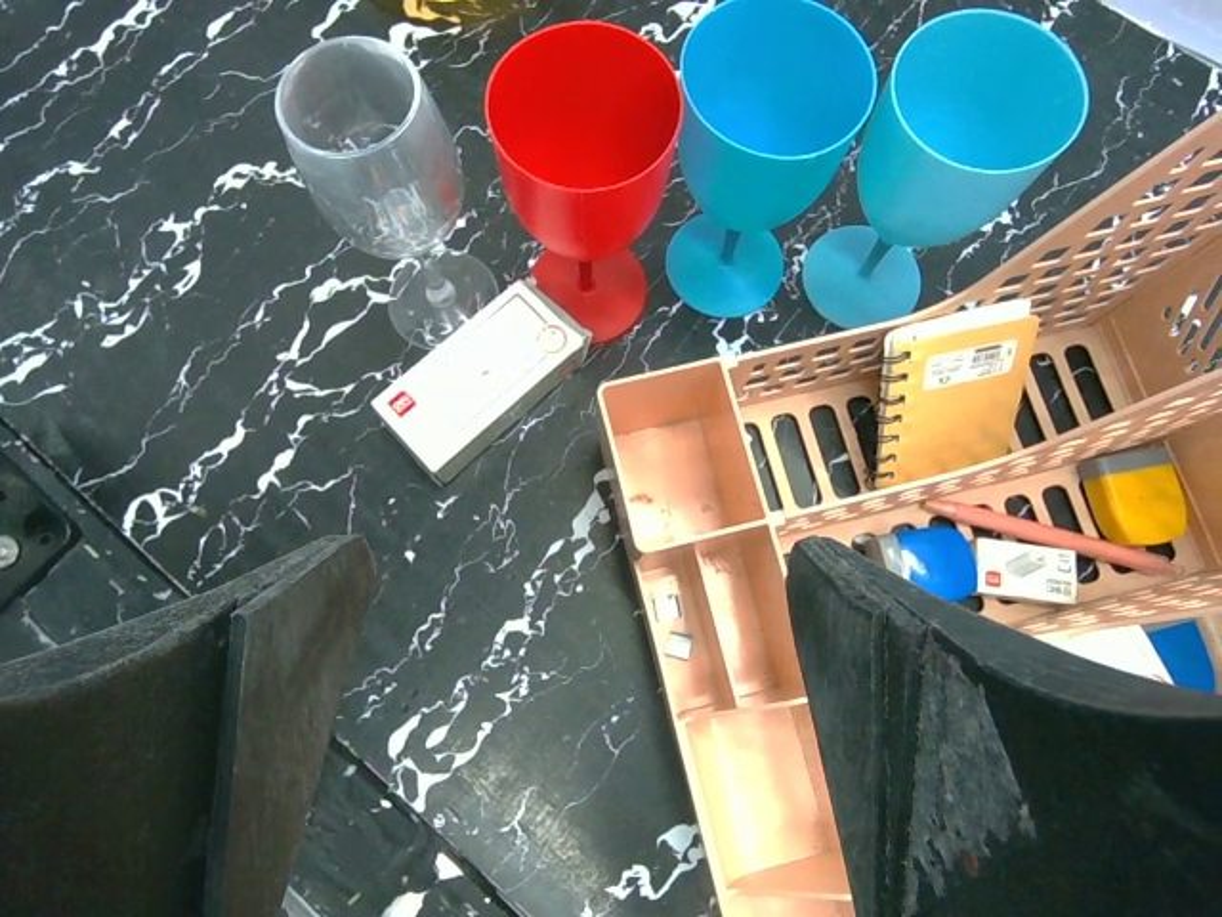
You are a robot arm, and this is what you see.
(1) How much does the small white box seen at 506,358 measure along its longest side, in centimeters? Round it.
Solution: I'd put the small white box seen at 506,358 at 11 centimeters.
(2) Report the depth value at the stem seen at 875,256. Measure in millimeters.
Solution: Approximately 447 millimeters.
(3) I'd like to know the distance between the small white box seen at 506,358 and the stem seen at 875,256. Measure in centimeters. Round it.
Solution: roughly 23 centimeters
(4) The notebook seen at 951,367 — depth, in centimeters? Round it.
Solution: Its depth is about 38 centimeters.
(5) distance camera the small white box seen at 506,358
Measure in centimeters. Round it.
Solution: That's 42 centimeters.
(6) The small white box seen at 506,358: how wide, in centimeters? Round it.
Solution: Looks like 6 centimeters.
